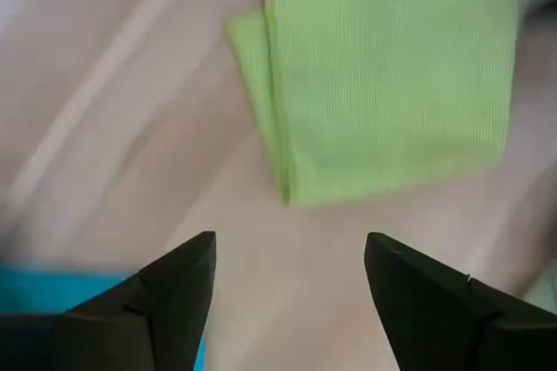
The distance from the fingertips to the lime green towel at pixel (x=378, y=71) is 17 cm.
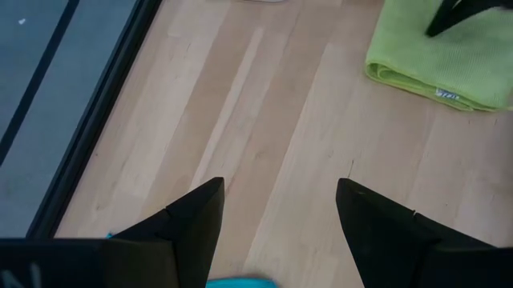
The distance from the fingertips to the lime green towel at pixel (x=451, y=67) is 29 cm.
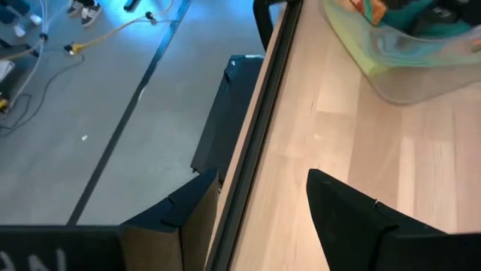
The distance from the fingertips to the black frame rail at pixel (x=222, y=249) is 17 cm.
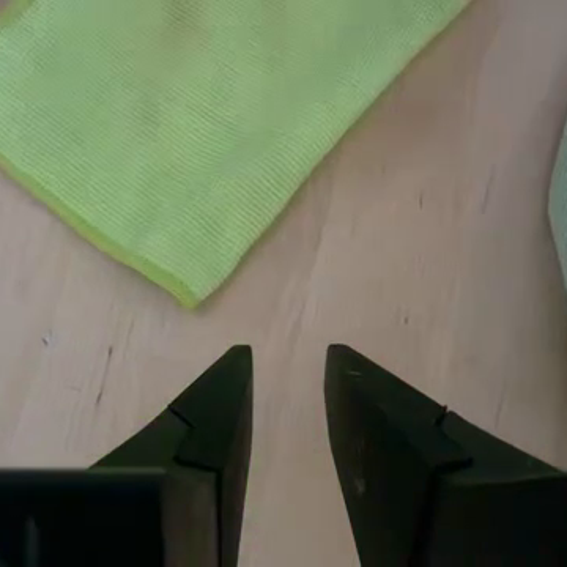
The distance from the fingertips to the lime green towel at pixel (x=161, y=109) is 15 cm.
